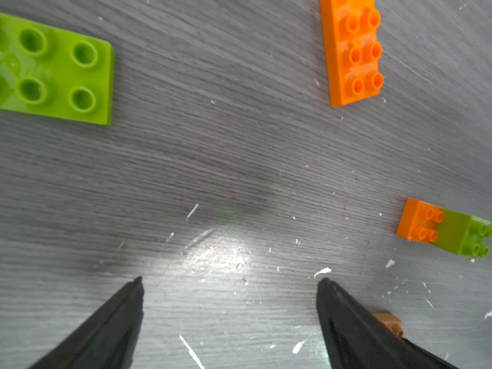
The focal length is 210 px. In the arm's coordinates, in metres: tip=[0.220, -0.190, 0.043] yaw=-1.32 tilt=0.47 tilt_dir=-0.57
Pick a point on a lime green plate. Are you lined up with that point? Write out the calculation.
Lime green plate: pixel (22, 63)
Spot straight below the gripper: (208, 260)
Gap right in the image ≈ -0.072 m
Gap up in the image ≈ 0.092 m
Image right, in the arm's axes = (cos(yaw), sin(yaw)) = (cos(-1.32), sin(-1.32)) = (0.248, -0.969)
Image up, in the arm's axes = (-sin(yaw), cos(yaw)) = (0.969, 0.248)
Move = gap right * image right + gap up * image up = -0.072 * (0.248, -0.969) + 0.092 * (0.969, 0.248) = (0.071, 0.093) m
Goal = tip + move = (0.220, -0.190) + (0.071, 0.093) = (0.291, -0.097) m
Distance to move = sqrt(0.071^2 + 0.093^2) = 0.117 m
Lined up (within 0.02 m)? 0.117 >= 0.02, so no
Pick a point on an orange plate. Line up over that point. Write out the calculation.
Orange plate: pixel (350, 51)
Spot straight below the gripper: (208, 260)
Gap right in the image ≈ 0.080 m
Gap up in the image ≈ 0.113 m
Image right, in the arm's axes = (cos(yaw), sin(yaw)) = (cos(-1.32), sin(-1.32)) = (0.248, -0.969)
Image up, in the arm's axes = (-sin(yaw), cos(yaw)) = (0.969, 0.248)
Move = gap right * image right + gap up * image up = 0.080 * (0.248, -0.969) + 0.113 * (0.969, 0.248) = (0.129, -0.049) m
Goal = tip + move = (0.220, -0.190) + (0.129, -0.049) = (0.349, -0.239) m
Distance to move = sqrt(0.129^2 + (-0.049)^2) = 0.138 m
Lined up before moving (within 0.02 m)? 0.138 >= 0.02, so no
